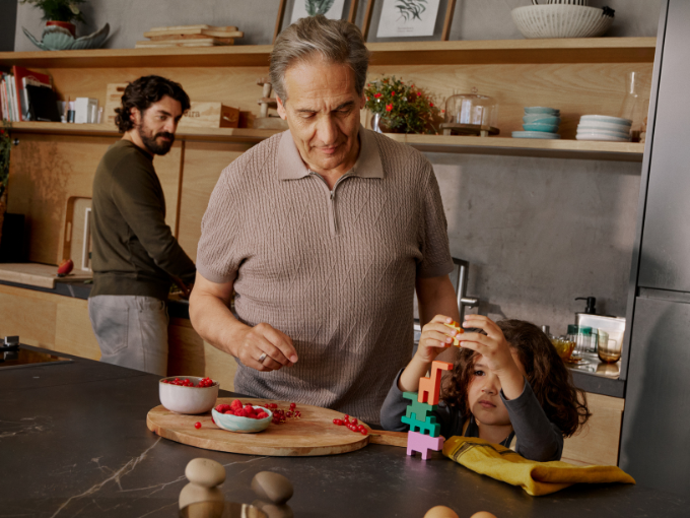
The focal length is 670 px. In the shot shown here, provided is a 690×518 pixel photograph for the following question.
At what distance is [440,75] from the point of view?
9.87 ft

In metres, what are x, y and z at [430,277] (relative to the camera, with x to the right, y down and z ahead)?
(0.21, 0.05, 1.61)

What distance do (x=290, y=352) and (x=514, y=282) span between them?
180 centimetres

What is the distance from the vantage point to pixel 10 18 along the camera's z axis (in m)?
4.28

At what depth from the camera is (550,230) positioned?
2811mm

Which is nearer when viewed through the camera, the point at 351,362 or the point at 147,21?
the point at 351,362

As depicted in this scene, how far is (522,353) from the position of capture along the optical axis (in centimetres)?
155

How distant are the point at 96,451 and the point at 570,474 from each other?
0.74 m

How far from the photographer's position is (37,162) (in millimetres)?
4167

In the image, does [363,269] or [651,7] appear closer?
[363,269]

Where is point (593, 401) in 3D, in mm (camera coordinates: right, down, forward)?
(814, 468, 2210)

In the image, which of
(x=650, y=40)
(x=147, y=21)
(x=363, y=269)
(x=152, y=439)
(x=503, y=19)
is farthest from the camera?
(x=147, y=21)

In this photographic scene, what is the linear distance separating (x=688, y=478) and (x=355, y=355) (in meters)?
1.31

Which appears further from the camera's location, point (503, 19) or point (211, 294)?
point (503, 19)

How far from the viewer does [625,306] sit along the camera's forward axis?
2682mm

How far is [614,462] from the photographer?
2.19 meters

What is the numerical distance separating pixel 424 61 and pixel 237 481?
2391 millimetres

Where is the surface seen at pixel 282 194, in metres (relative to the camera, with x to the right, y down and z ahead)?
(-0.14, -0.14, 1.48)

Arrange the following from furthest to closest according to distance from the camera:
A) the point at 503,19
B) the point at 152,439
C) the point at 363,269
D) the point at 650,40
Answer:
the point at 503,19 → the point at 650,40 → the point at 363,269 → the point at 152,439

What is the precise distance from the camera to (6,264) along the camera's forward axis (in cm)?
384

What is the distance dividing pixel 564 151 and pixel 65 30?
2.83m

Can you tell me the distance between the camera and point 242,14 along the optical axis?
11.5 ft

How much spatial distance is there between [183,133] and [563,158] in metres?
1.78
